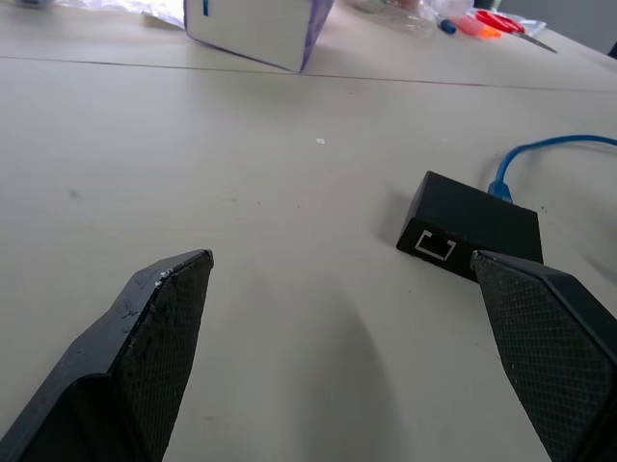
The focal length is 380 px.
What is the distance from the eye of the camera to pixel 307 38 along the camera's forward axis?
9.67 inches

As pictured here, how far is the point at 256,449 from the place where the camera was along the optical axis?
3.51 inches

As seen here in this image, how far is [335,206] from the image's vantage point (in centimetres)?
16.6

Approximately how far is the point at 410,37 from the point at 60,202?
0.378 metres

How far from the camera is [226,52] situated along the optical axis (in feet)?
0.856

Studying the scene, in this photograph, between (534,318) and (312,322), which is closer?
(534,318)

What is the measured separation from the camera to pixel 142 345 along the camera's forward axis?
64 mm

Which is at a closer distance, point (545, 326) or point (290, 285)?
point (545, 326)

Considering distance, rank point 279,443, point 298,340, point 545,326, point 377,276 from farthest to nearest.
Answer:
point 377,276 → point 298,340 → point 279,443 → point 545,326

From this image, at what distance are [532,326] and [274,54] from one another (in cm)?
23.5

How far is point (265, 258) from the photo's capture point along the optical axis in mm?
134

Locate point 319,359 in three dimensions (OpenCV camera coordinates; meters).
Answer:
(0.003, 0.037, 0.112)

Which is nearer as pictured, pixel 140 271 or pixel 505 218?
pixel 140 271

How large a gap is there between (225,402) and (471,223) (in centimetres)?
11.2

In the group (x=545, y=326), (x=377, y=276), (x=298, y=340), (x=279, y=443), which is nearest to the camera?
(x=545, y=326)

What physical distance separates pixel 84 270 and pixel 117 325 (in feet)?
0.195

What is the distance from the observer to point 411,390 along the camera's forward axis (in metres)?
0.112

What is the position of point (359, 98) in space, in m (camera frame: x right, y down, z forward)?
(0.033, -0.090, 0.254)

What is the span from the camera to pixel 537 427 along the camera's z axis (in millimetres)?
72

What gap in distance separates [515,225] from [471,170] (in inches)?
2.43

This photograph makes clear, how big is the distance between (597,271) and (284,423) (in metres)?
0.162

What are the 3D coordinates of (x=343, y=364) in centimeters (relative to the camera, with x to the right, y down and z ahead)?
(1.0, 3.9, 11.3)

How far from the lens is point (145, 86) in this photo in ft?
0.674
